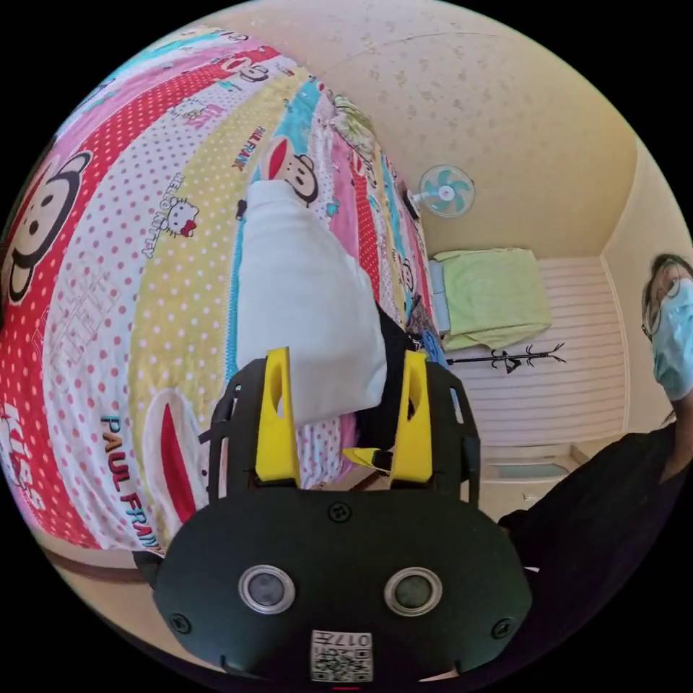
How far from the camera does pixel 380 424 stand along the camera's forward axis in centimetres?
49.9

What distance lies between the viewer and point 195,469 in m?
0.17

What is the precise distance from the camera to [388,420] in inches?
20.53

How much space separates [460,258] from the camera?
2.00 meters

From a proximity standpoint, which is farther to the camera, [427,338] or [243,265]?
[427,338]

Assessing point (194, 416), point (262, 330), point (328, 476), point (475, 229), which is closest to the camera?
point (194, 416)

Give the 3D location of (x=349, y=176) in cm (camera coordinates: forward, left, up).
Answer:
(58.5, 0.5, 66.3)

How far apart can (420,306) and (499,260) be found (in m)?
1.82

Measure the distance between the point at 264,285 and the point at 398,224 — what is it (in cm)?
97.3

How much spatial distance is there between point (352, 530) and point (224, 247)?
0.33 meters

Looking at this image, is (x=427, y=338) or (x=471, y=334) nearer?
(x=427, y=338)

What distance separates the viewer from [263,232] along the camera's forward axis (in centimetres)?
27.2

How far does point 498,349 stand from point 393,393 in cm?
230.0

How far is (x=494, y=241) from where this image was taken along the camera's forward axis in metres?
1.77

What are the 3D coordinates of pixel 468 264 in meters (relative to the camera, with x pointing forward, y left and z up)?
(1.966, -1.335, 1.029)

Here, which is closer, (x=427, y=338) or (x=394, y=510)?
(x=394, y=510)

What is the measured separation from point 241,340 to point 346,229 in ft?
1.50

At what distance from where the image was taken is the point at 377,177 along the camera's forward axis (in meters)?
0.81

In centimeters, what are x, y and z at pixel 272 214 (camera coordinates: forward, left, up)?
(27.9, 13.2, 23.7)

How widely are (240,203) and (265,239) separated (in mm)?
86

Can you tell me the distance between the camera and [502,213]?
135.0 centimetres

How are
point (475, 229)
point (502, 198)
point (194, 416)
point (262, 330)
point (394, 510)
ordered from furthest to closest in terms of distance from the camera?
point (475, 229) > point (502, 198) > point (262, 330) > point (194, 416) > point (394, 510)

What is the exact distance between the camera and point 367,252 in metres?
0.60
